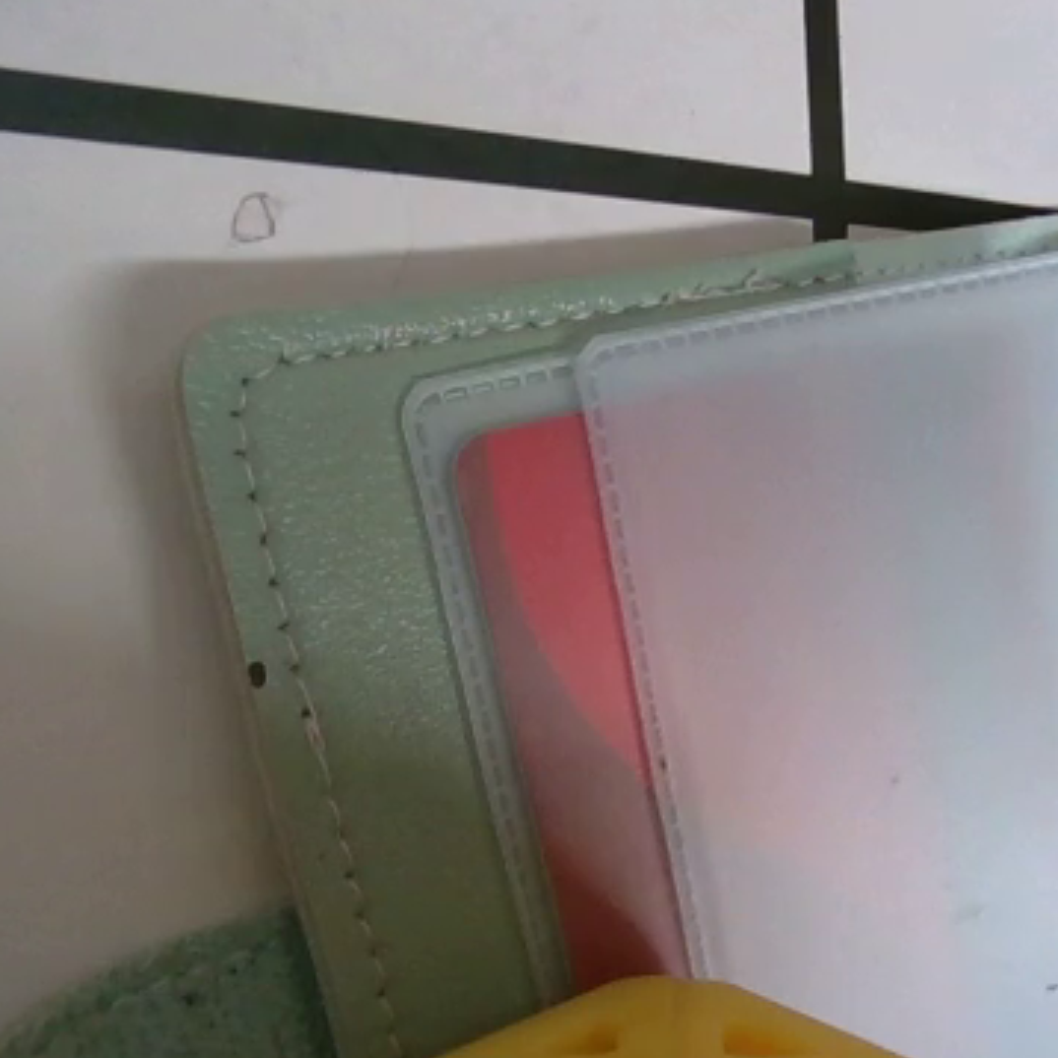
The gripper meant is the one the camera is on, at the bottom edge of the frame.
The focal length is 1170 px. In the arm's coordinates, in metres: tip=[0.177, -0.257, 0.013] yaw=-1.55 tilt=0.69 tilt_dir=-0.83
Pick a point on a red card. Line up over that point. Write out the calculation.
Red card: pixel (557, 755)
Where the gripper would land: (630, 1013)
Error right in the picture: about -0.010 m
Error up in the picture: about 0.024 m
Picture right, in the arm's axes = (cos(yaw), sin(yaw)) = (cos(-1.55), sin(-1.55)) = (0.021, -1.000)
Picture up, in the arm's axes = (-sin(yaw), cos(yaw)) = (1.000, 0.021)
Move = error right * picture right + error up * picture up = -0.010 * (0.021, -1.000) + 0.024 * (1.000, 0.021) = (0.024, 0.011) m
Goal = tip + move = (0.177, -0.257) + (0.024, 0.011) = (0.201, -0.246) m
Distance to move = sqrt(0.024^2 + 0.011^2) = 0.026 m
Lined up to begin with (within 0.02 m)? 0.026 >= 0.02, so no
